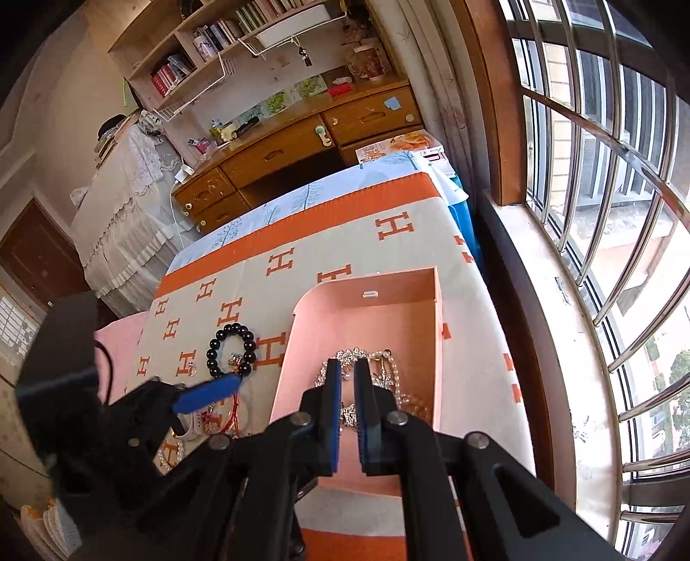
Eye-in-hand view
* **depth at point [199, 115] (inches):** 44.6
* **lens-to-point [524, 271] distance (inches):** 23.7
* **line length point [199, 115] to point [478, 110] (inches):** 59.4
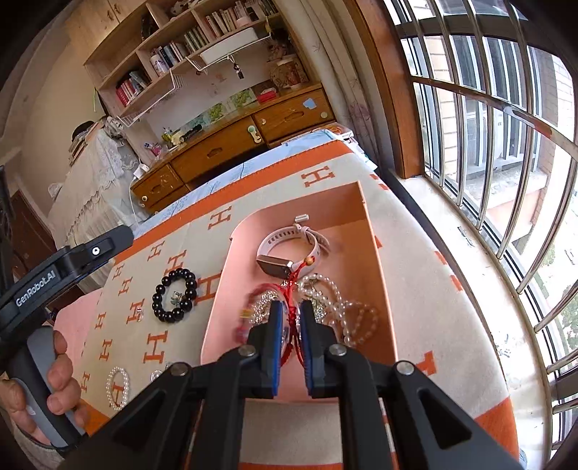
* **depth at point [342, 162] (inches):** 12.7
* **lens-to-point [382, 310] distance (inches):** 5.9
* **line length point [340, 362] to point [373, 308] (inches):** 3.6
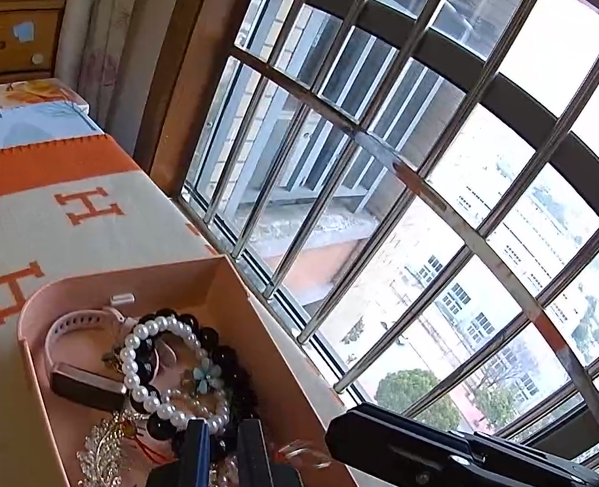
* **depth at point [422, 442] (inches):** 4.7
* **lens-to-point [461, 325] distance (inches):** 21.6
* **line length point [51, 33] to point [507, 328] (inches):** 41.1
